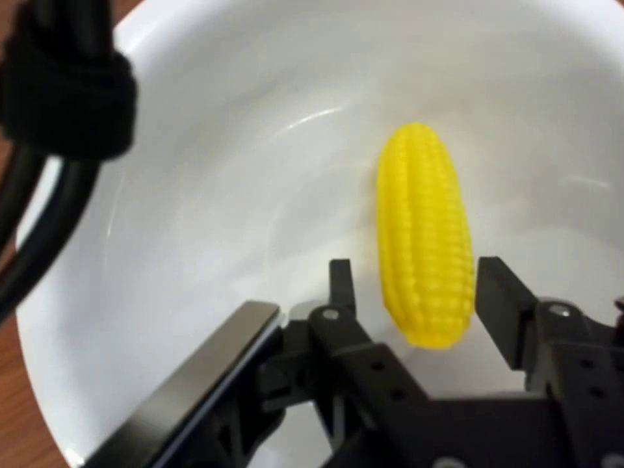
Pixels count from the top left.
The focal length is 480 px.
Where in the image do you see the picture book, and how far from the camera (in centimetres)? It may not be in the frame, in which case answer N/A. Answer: N/A
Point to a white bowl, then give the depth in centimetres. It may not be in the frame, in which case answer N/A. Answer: (216, 188), 19.6 cm
